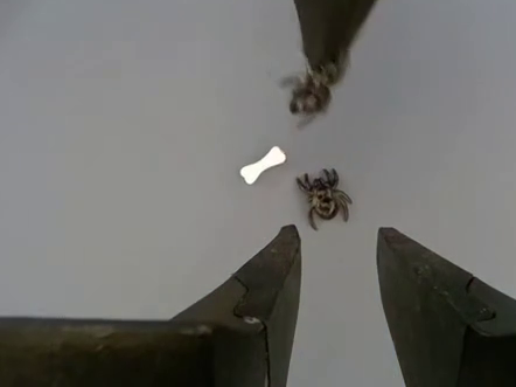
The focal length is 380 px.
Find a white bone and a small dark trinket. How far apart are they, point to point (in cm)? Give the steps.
White bone: pixel (274, 158), depth ~ 20.6 cm
Small dark trinket: pixel (329, 200), depth ~ 20.1 cm
Gap across the image ~ 3.7 cm
Depth gap = 20.6 - 20.1 = 0.5 cm
Total distance = sqrt(gap across the image**2 + depth gap**2) = sqrt(3.7**2 + 0.5**2) = 3.7 cm
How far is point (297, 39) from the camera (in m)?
0.23
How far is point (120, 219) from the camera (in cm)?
19.3
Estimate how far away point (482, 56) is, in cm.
23.1
